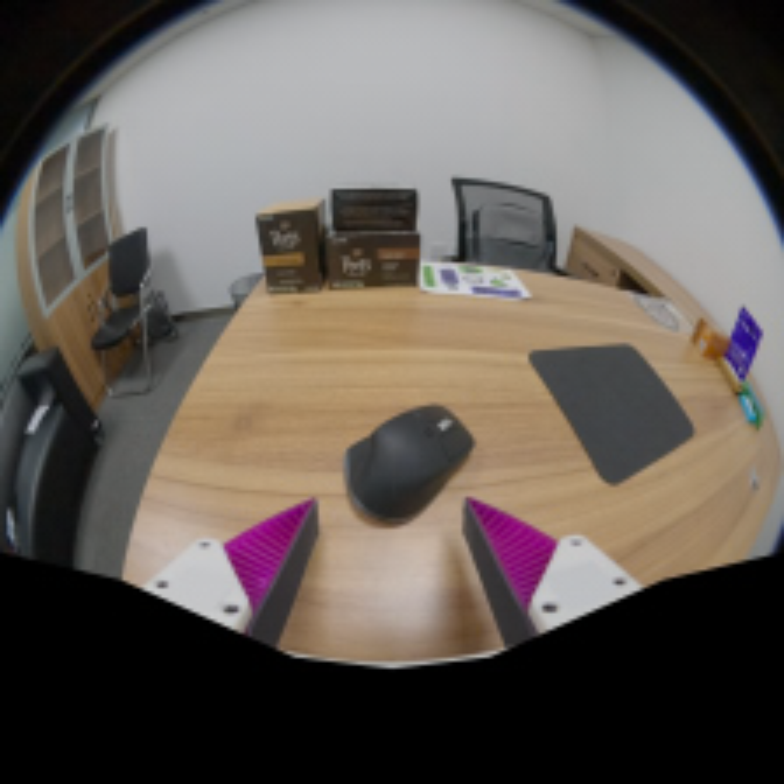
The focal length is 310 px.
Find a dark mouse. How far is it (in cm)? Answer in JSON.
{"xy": [404, 463], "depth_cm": 21.5}
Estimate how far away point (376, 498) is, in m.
0.21
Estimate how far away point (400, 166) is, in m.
1.27
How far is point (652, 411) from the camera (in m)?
0.30
